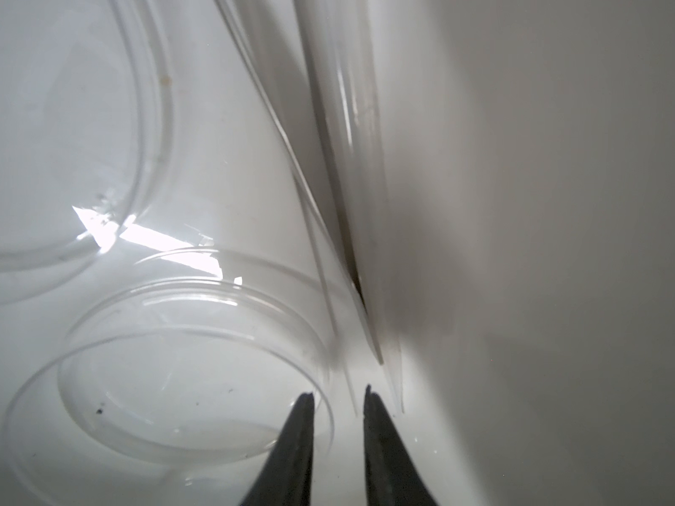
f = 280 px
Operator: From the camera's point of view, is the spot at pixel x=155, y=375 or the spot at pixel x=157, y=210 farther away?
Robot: the spot at pixel x=155, y=375
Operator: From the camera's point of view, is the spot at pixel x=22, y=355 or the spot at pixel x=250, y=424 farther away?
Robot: the spot at pixel x=250, y=424
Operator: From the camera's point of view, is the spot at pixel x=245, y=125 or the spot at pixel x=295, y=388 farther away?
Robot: the spot at pixel x=295, y=388
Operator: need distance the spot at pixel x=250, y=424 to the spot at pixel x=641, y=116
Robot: Best guess: 175 mm.
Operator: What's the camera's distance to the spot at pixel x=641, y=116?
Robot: 89 mm from the camera.
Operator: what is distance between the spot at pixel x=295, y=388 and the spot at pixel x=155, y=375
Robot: About 52 mm apart.
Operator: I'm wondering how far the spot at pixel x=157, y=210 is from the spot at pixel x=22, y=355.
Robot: Just about 67 mm.
